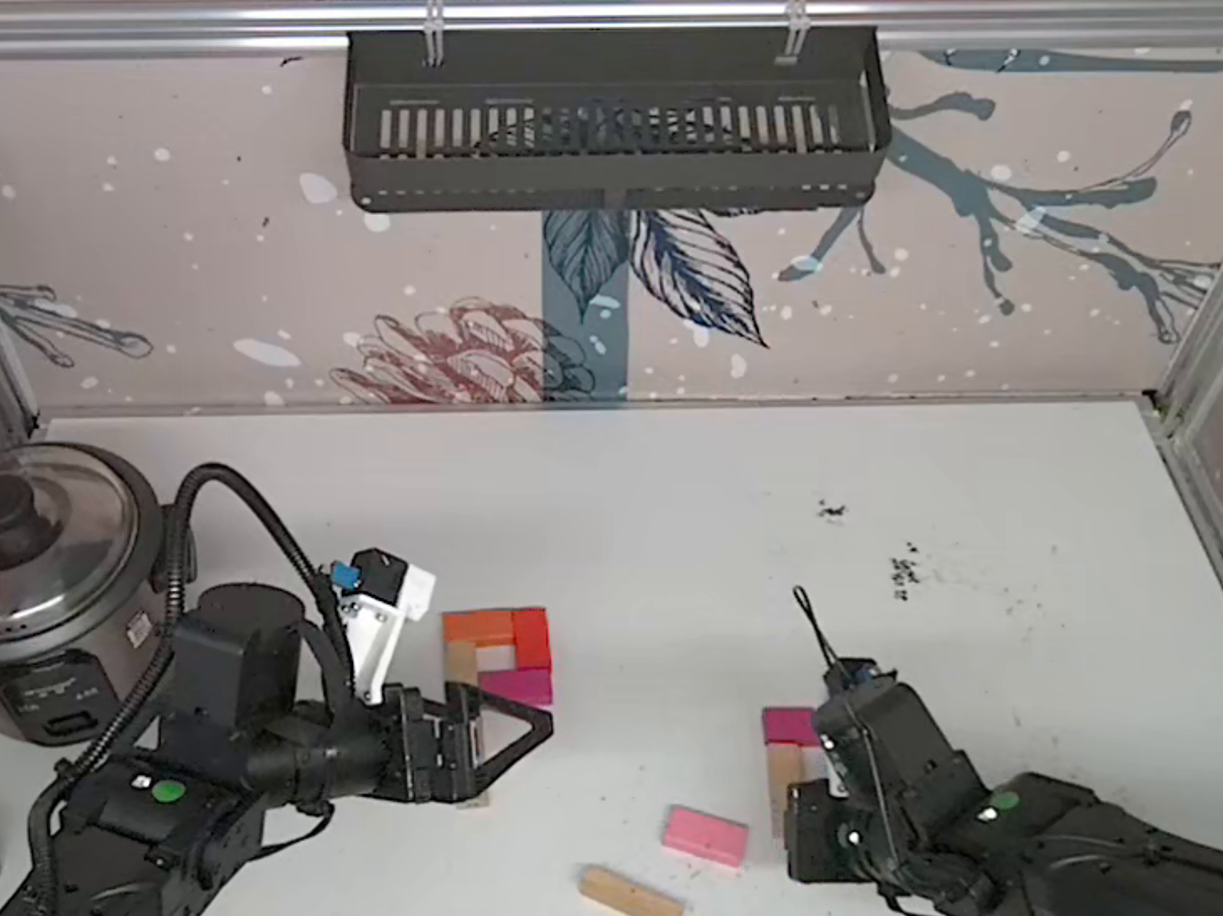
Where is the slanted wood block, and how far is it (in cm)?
(607, 890), 90.7 cm
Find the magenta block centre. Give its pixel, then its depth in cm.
(535, 689), 101.5 cm
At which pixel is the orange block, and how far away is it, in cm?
(479, 628), 105.8 cm
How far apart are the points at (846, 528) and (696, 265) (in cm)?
28.9
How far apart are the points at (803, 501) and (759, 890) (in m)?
0.392
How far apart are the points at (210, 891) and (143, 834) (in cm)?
5.1
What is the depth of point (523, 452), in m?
1.279
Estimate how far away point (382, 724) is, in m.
0.705
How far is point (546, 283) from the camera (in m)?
1.178
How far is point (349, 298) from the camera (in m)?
1.190
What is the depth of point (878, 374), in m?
1.257
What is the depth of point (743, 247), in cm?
115.0
